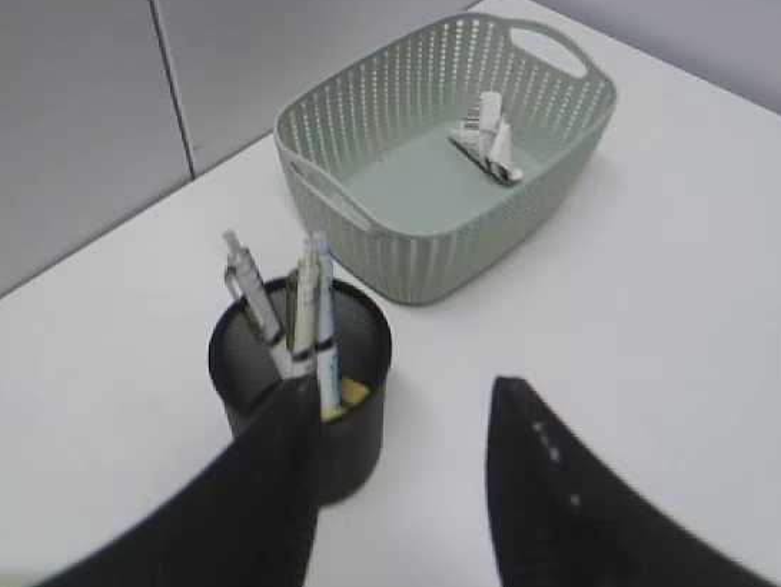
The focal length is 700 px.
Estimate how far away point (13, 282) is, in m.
0.446
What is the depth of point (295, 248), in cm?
48.1
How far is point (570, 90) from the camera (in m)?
0.506
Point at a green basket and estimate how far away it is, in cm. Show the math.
Pixel: (374, 115)
Endpoints: (384, 47), (520, 242)
Apparent size = √((520 - 384)² + (242 - 47)²) = 238 px
Physical size ≈ 17.0 cm
Distance = focal length × physical size / apparent size = 700 × 17.0 / 238 = 50.0 cm
